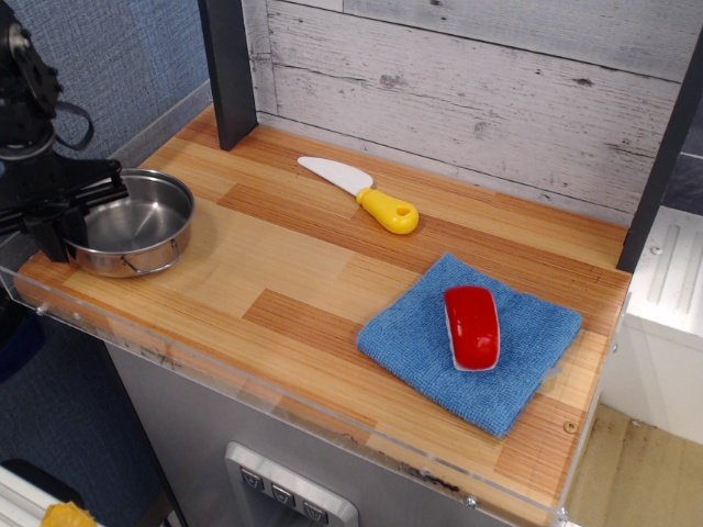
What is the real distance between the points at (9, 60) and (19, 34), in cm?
2.1
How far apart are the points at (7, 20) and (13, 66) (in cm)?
2.3
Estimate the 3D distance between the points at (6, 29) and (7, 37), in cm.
0.4
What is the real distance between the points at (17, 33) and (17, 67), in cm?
1.7
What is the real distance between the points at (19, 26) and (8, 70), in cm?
3.1
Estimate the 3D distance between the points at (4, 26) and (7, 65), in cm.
1.9
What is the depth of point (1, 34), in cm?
33.4
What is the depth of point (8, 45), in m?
0.341
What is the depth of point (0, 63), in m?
0.334
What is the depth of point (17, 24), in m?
0.355
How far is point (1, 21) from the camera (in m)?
0.334
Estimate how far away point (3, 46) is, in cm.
33.6
